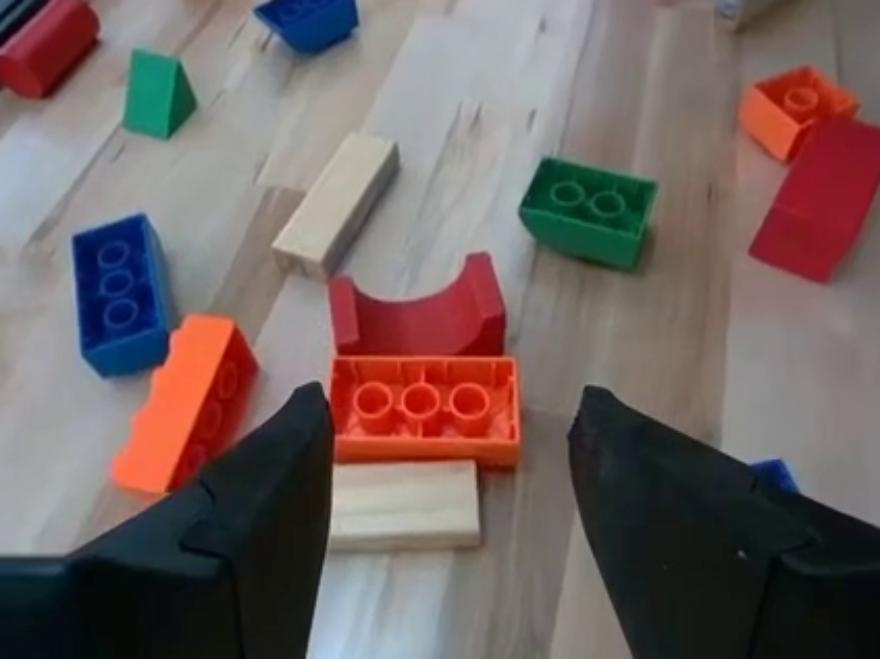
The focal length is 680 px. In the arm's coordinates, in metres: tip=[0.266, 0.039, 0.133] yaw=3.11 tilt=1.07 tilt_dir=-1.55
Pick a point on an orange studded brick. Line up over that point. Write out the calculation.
Orange studded brick: at (423, 406)
Where the gripper would land: (462, 636)
Gap right in the picture: about -0.007 m
Gap up in the picture: about 0.068 m
Picture right, in the arm's axes = (cos(yaw), sin(yaw)) = (cos(3.11), sin(3.11)) = (-1.000, 0.032)
Picture up, in the arm's axes = (-sin(yaw), cos(yaw)) = (-0.032, -1.000)
Move = gap right * picture right + gap up * picture up = -0.007 * (-1.000, 0.032) + 0.068 * (-0.032, -1.000) = (0.005, -0.068) m
New position = tip + move = (0.266, 0.039) + (0.005, -0.068) = (0.271, -0.029) m
Length of the move = sqrt(0.005^2 + (-0.068)^2) = 0.068 m
Already lined up (within 0.02 m)? 0.068 >= 0.02, so no
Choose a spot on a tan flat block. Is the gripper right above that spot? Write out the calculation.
Tan flat block: at (402, 504)
Where the gripper would land: (462, 636)
Gap right in the picture: about -0.015 m
Gap up in the picture: about 0.035 m
Picture right, in the arm's axes = (cos(yaw), sin(yaw)) = (cos(3.11), sin(3.11)) = (-1.000, 0.032)
Picture up, in the arm's axes = (-sin(yaw), cos(yaw)) = (-0.032, -1.000)
Move = gap right * picture right + gap up * picture up = -0.015 * (-1.000, 0.032) + 0.035 * (-0.032, -1.000) = (0.014, -0.035) m
New position = tip + move = (0.266, 0.039) + (0.014, -0.035) = (0.280, 0.004) m
Length of the move = sqrt(0.014^2 + (-0.035)^2) = 0.038 m
Lined up (within 0.02 m)? 0.038 >= 0.02, so no
